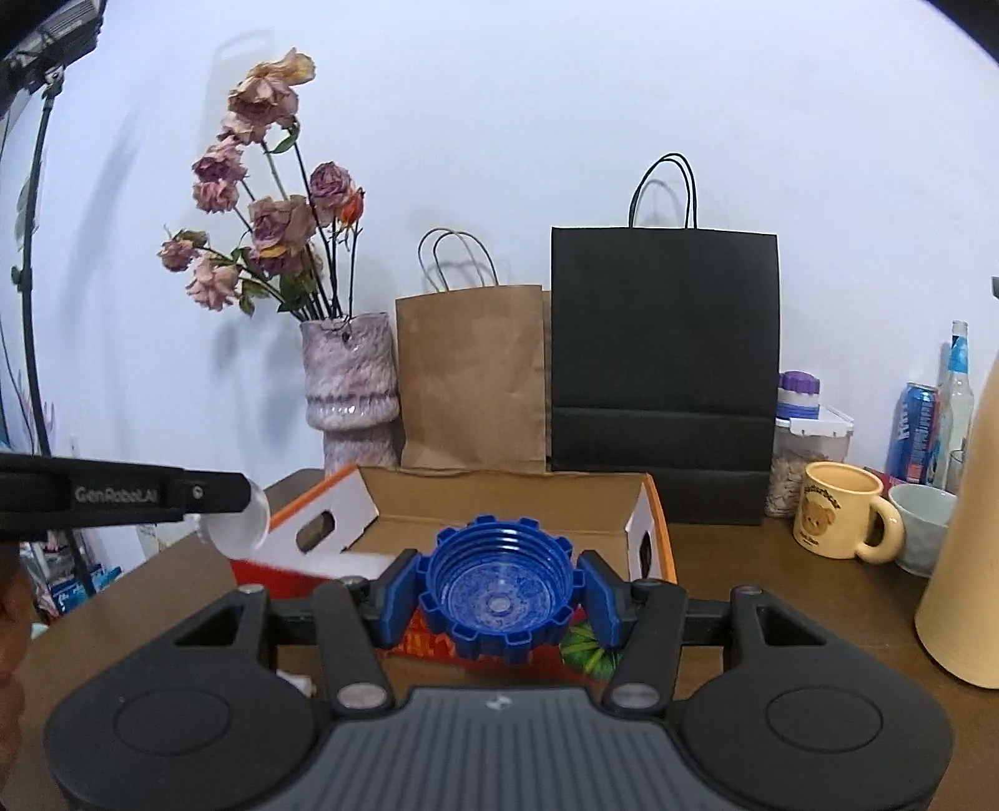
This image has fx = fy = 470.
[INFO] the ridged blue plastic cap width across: 0.04 m
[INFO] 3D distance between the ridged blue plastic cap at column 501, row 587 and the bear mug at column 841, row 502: 0.41 m
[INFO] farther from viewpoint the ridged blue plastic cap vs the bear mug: the bear mug
